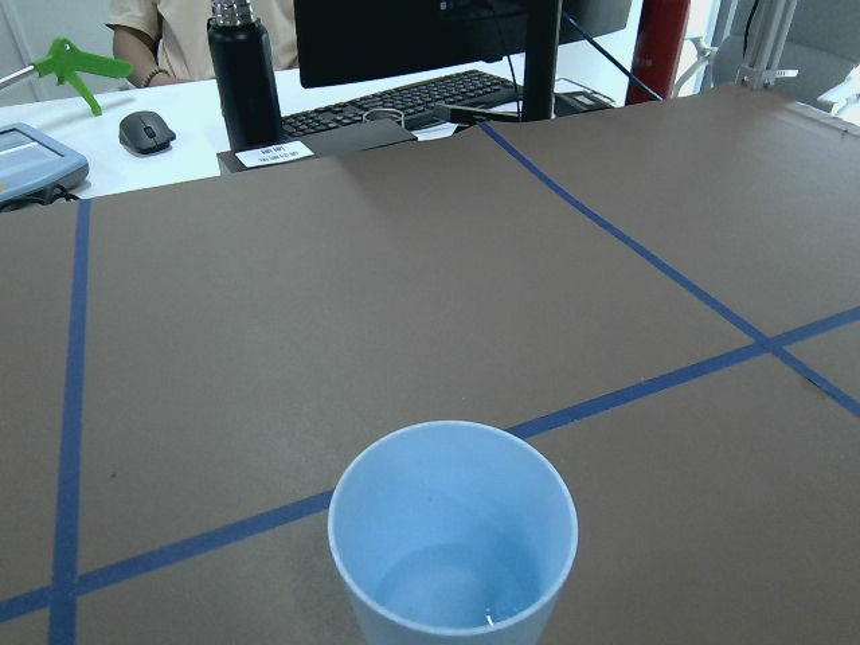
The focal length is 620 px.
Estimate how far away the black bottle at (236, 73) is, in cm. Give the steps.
Real size ≈ 6.7 cm
Opposite edges: (215, 77), (272, 67)
Size in pixels = √((272 − 215)² + (77 − 67)²) = 58 px
Distance = focal length × real size ÷ size in pixels = 620 × 6.7 ÷ 58 = 71.6 cm
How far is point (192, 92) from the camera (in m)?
1.122
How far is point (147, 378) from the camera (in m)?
0.368
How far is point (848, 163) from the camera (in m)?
0.621
